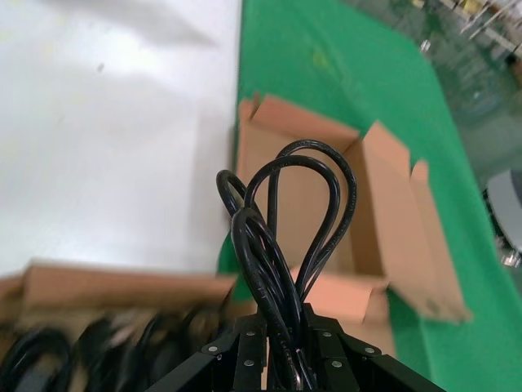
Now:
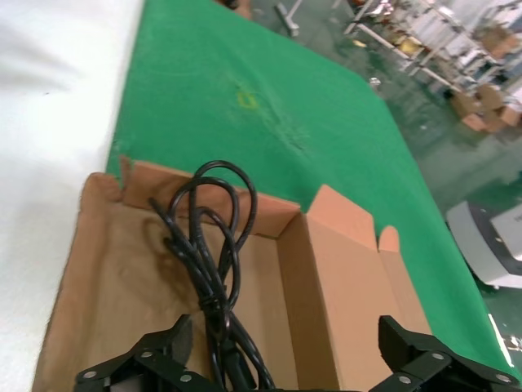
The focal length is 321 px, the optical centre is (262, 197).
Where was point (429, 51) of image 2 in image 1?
[495, 9]
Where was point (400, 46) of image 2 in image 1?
[462, 4]
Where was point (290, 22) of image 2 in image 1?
out of view
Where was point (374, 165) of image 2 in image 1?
[416, 117]
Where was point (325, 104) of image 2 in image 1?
[379, 65]
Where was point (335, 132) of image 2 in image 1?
[386, 89]
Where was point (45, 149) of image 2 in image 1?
[204, 87]
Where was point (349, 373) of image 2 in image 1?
[384, 231]
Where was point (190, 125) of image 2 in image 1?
[283, 77]
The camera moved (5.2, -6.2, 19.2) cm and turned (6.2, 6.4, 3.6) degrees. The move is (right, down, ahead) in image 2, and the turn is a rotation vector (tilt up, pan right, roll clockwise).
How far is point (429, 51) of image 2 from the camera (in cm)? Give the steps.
Same point in image 1: (495, 9)
Lens distortion: small
With the camera's turn undone = (495, 9) rotated by (-6.2, -6.4, -3.6) degrees = (424, 52)
Disparity in x = 424 - 429 = -5 px, too small to triangulate
Estimated depth ≈ 434.6 cm
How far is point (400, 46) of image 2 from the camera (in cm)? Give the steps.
Same point in image 1: (462, 4)
Lens distortion: small
With the camera's turn undone = (462, 4) rotated by (-6.2, -6.4, -3.6) degrees = (396, 48)
Disparity in x = 396 - 400 = -4 px, too small to triangulate
Estimated depth ≈ 422.1 cm
